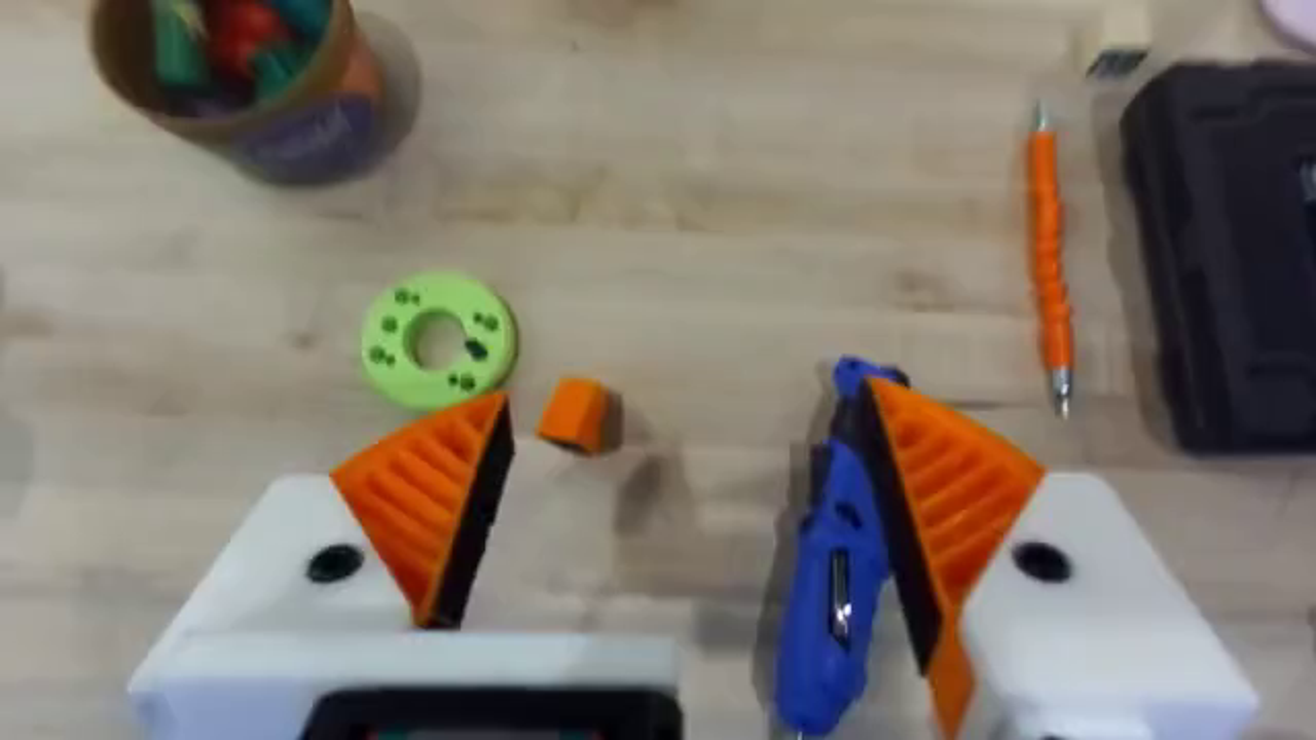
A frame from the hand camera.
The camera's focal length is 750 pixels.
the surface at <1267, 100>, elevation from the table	2.3 inches
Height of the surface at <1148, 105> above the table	1.5 inches
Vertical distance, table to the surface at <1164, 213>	1.3 inches
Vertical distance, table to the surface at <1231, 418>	2.1 inches
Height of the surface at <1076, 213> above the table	0.0 inches
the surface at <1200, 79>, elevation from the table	2.3 inches
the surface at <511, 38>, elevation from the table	0.0 inches
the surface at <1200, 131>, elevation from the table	2.3 inches
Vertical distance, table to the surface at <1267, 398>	2.3 inches
